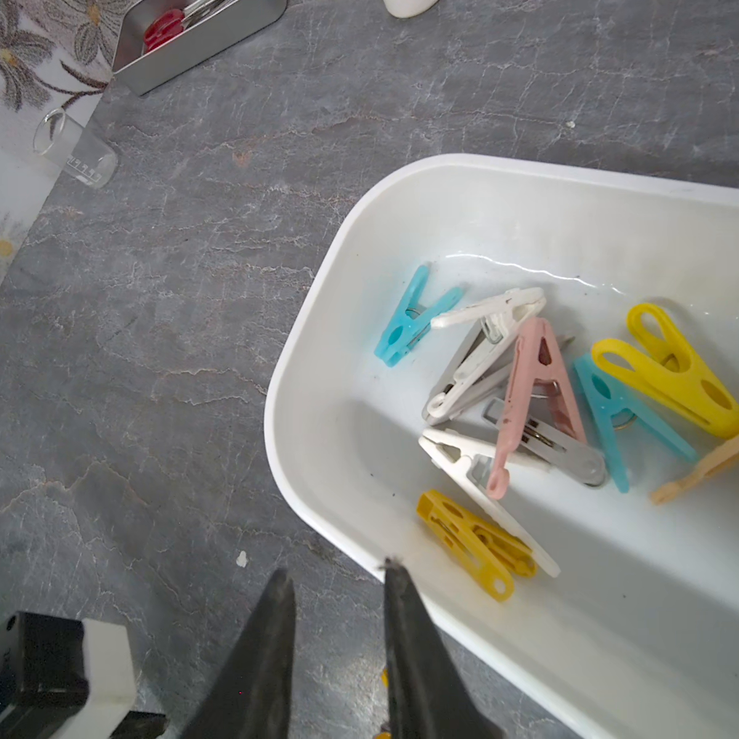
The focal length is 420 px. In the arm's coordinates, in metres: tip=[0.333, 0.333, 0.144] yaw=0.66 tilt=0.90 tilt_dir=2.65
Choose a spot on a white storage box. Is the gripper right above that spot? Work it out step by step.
White storage box: pixel (701, 627)
Spot straight below the gripper: (439, 557)
Gap right in the picture ≈ 0.090 m
Gap up in the picture ≈ -0.021 m
Picture right, in the arm's axes = (cos(yaw), sin(yaw)) = (cos(0.66), sin(0.66)) = (0.790, 0.613)
Picture up, in the arm's axes = (-sin(yaw), cos(yaw)) = (-0.613, 0.790)
Move = gap right × picture right + gap up × picture up = 0.090 × (0.790, 0.613) + (-0.021) × (-0.613, 0.790) = (0.084, 0.039) m
Target = tip + move = (0.333, 0.333) + (0.084, 0.039) = (0.417, 0.372) m
Distance to move = √(0.084² + 0.039²) = 0.093 m
Lined up (within 0.02 m)? 0.093 ≥ 0.02, so no
